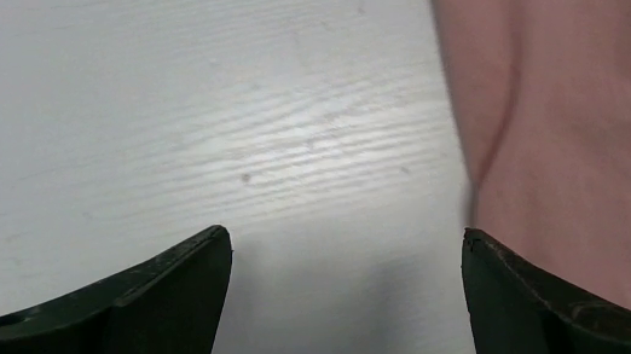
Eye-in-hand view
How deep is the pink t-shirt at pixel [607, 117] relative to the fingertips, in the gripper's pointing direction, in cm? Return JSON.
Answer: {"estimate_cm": 8.1}
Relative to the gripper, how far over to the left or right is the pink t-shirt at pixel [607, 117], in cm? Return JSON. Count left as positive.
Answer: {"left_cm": -11.8}
